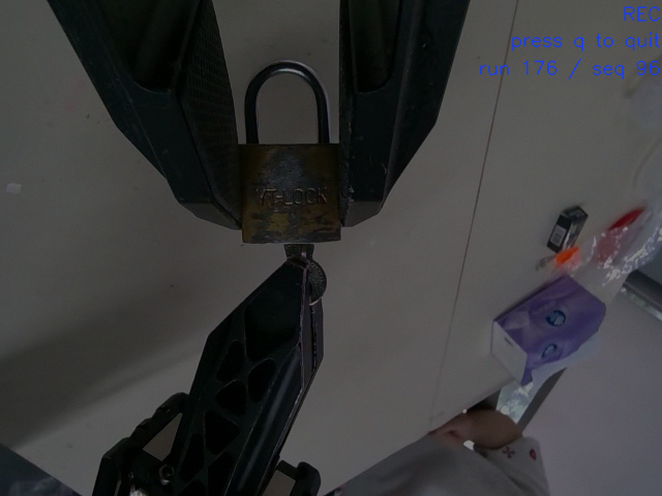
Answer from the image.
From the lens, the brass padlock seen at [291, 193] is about 9 centimetres away.
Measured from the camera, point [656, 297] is 84 centimetres away.
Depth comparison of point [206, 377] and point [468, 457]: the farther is point [468, 457].
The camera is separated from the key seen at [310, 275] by 11 centimetres.
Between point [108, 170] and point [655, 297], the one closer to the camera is point [108, 170].
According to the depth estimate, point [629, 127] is 39 centimetres from the camera.
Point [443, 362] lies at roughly 51 centimetres from the camera.
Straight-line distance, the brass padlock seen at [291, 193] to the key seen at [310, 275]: 3 centimetres.
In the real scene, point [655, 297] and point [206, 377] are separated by 103 centimetres, point to point.
